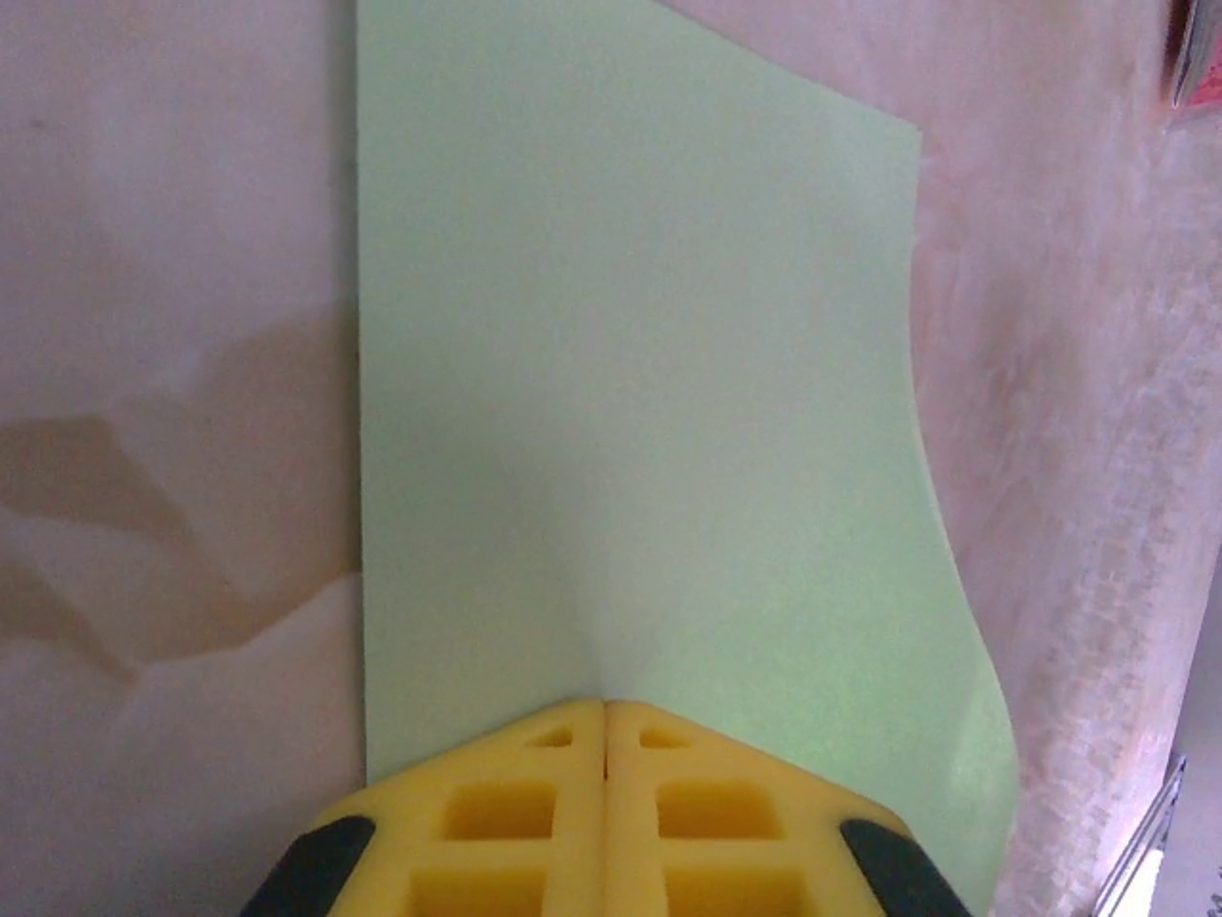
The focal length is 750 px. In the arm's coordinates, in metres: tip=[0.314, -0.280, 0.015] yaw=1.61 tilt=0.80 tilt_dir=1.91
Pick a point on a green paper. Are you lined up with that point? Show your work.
Green paper: pixel (646, 478)
Spot straight below the gripper: (595, 733)
Error right in the picture ~ 0.007 m
Error up in the picture ~ 0.032 m
Picture right, in the arm's axes = (cos(yaw), sin(yaw)) = (cos(1.61), sin(1.61)) = (-0.039, 0.999)
Picture up, in the arm's axes = (-sin(yaw), cos(yaw)) = (-0.999, -0.039)
Move = error right * picture right + error up * picture up = 0.007 * (-0.039, 0.999) + 0.032 * (-0.999, -0.039) = (-0.032, 0.006) m
Target = tip + move = (0.314, -0.280) + (-0.032, 0.006) = (0.282, -0.274) m
Length of the move = sqrt((-0.032)**2 + 0.006**2) = 0.033 m
Lined up (within 0.02 m)? 0.033 >= 0.02, so no
